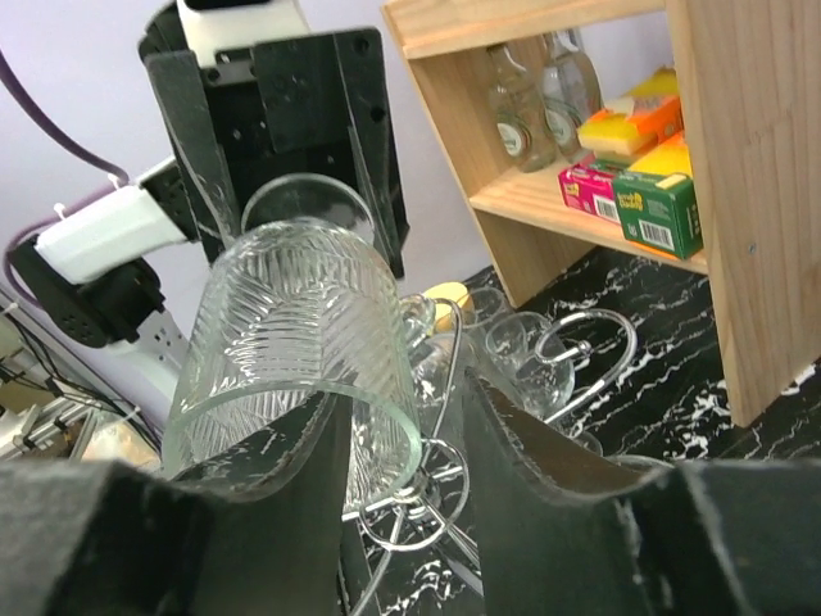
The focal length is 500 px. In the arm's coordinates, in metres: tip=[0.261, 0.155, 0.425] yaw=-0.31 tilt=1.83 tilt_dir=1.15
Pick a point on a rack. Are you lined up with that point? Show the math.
Rack: at (748, 57)
Spot straight below the gripper: (409, 378)
Offset right in the image ≈ 0.231 m
Offset up in the image ≈ 0.261 m
Image right, in the arm's axes = (cos(yaw), sin(yaw)) = (cos(-0.31), sin(-0.31)) = (0.952, -0.305)
Image up, in the arm's axes = (-sin(yaw), cos(yaw)) = (0.305, 0.952)
Move = offset right × image right + offset up × image up = 0.231 × (0.952, -0.305) + 0.261 × (0.305, 0.952) = (0.300, 0.178) m
New position = tip + move = (0.261, 0.155) + (0.300, 0.178) = (0.561, 0.333) m
Distance to move = √(0.300² + 0.178²) = 0.349 m
Lined up (within 0.02 m)? 0.349 ≥ 0.02, so no
